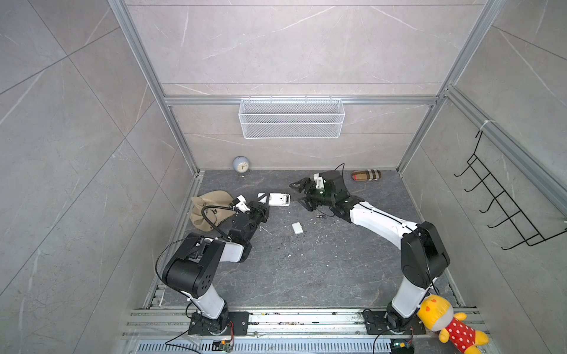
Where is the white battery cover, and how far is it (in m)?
(297, 227), 0.990 m
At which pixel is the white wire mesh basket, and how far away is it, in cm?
(258, 122), 95.3 cm
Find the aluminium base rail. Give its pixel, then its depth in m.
(324, 332), 0.741 m
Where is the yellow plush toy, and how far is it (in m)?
(436, 312), 0.709 m
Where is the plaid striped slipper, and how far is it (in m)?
(370, 175), 1.162 m
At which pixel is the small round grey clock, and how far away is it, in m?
(241, 163), 1.159 m
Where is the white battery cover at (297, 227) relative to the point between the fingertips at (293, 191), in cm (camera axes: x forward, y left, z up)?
12.8, -2.2, -16.8
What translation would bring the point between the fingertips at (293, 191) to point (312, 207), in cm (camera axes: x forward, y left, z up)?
-5.1, -6.9, -5.9
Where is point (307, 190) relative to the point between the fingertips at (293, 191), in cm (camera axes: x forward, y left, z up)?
-10.0, -4.8, 0.6
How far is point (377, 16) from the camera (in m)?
0.724
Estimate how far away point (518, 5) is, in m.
0.641
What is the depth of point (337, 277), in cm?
85.4
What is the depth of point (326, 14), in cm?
71.5
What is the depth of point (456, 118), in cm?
84.6
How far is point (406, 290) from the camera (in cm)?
57.9
